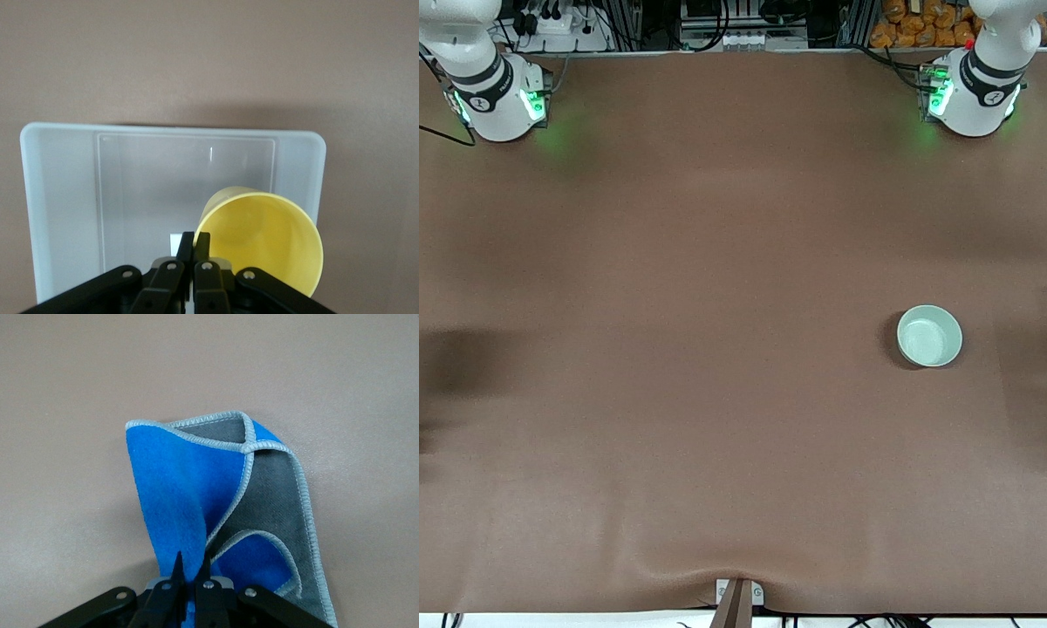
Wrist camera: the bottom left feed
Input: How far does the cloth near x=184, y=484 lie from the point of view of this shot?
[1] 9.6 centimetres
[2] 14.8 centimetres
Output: 2
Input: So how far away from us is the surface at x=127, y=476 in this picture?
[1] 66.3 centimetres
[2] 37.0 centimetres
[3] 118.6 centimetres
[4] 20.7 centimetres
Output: 4
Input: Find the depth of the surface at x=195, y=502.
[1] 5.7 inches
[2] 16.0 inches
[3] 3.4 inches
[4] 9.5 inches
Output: 1
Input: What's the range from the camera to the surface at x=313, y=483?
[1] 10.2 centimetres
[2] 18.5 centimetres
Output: 2
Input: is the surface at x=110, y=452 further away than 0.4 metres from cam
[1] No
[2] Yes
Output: 1
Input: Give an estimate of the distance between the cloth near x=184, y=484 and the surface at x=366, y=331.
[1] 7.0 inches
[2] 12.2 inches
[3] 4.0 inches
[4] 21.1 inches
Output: 1
